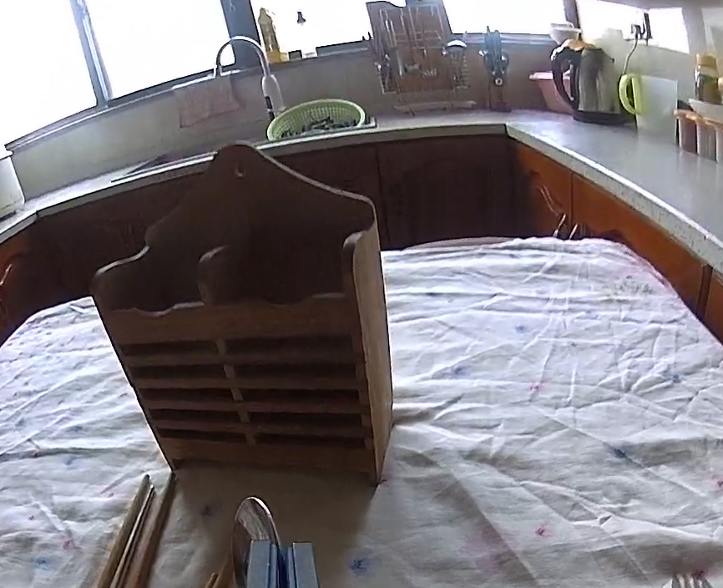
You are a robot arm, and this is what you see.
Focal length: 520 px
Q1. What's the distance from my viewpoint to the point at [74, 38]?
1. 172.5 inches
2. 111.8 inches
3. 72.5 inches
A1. 3

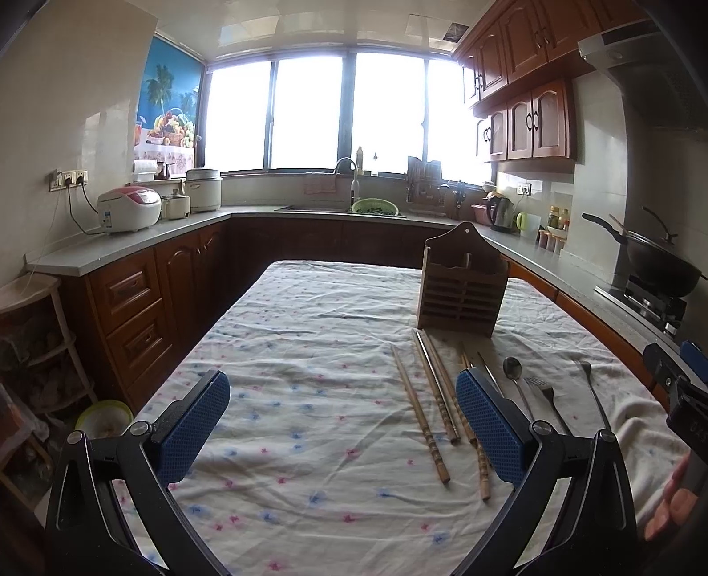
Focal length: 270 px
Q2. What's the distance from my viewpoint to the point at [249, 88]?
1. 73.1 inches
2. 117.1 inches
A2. 1

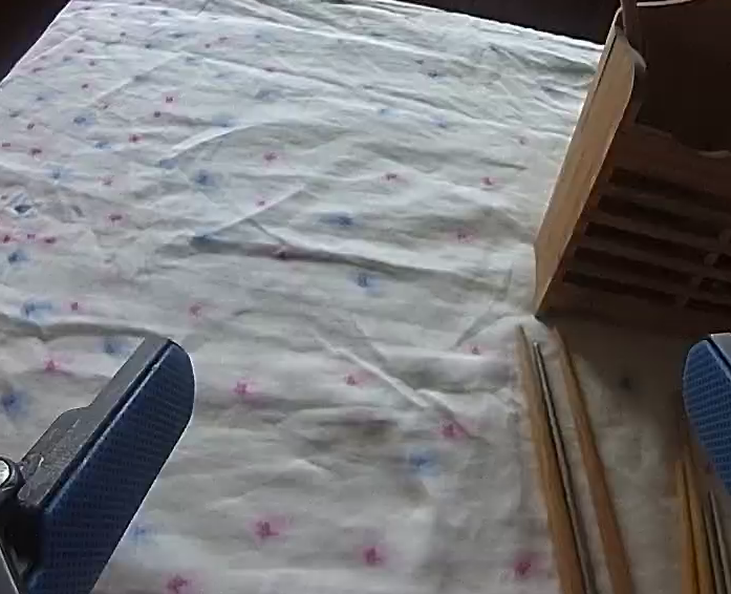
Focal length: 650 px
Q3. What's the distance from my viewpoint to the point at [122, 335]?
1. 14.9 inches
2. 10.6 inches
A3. 2

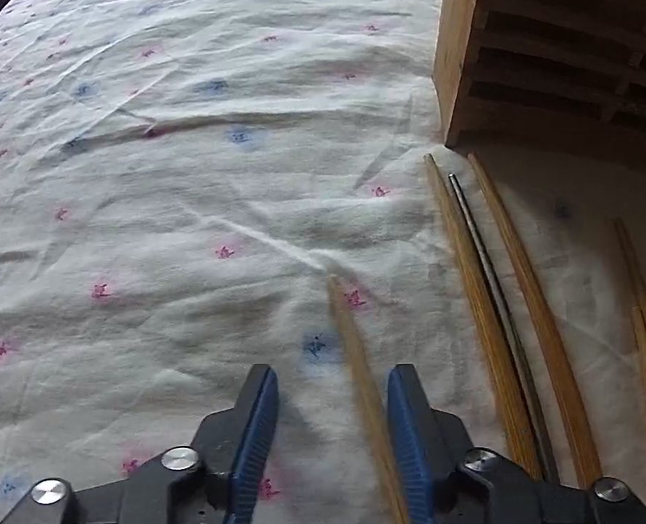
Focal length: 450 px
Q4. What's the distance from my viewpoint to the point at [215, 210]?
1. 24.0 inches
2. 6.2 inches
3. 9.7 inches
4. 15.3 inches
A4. 2

